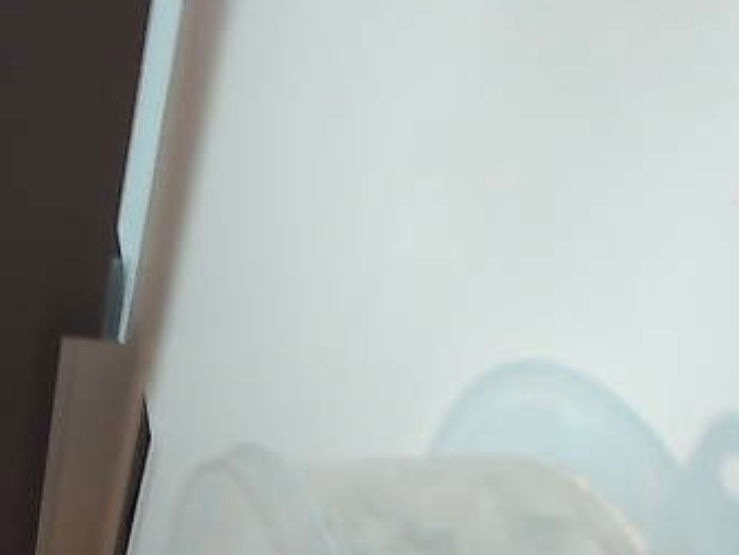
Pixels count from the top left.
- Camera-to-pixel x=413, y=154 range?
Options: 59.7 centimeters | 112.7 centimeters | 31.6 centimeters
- 31.6 centimeters
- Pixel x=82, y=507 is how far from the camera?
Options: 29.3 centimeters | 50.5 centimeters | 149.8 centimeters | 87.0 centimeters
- 87.0 centimeters
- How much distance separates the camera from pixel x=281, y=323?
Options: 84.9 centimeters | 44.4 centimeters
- 44.4 centimeters
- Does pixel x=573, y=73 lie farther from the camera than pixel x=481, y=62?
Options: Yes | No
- No
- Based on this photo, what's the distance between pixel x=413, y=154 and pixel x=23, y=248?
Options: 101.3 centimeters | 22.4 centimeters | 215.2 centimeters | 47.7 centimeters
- 47.7 centimeters
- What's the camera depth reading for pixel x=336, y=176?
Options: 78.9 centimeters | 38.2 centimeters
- 38.2 centimeters
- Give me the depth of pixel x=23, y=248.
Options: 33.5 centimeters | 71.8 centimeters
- 71.8 centimeters
